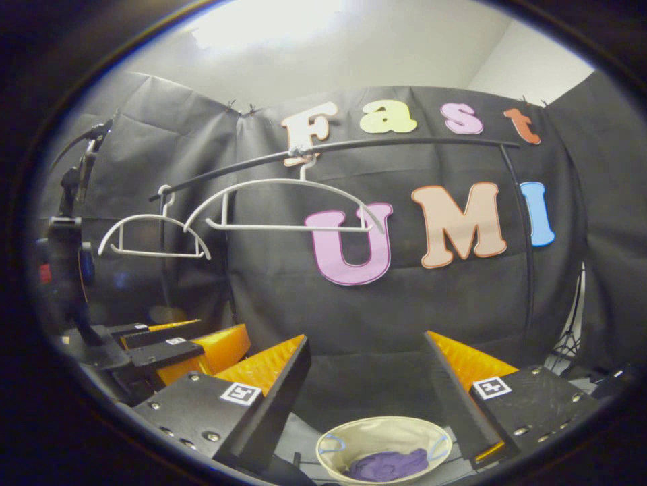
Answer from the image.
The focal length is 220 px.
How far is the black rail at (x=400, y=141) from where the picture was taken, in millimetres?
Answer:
381 millimetres
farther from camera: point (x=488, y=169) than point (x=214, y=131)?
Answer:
no
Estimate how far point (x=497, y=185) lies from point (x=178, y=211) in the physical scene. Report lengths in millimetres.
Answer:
1180 millimetres
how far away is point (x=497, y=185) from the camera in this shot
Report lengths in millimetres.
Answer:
605 millimetres
